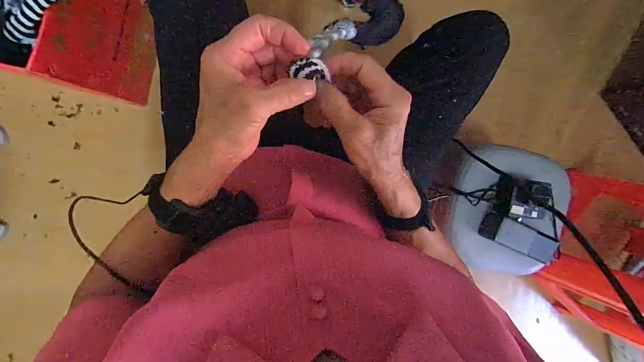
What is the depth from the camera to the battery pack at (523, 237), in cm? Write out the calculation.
Edge pixels: (481, 220), (556, 253)
Actual size across the view ≈ 15.4 cm
Size in pixels = √((556 - 481)² + (253 - 220)²) = 82 px
Focal length ≈ 290 px
Distance = focal length × actual size / size in pixels = 290 × 15.4 / 82 = 54.5 cm
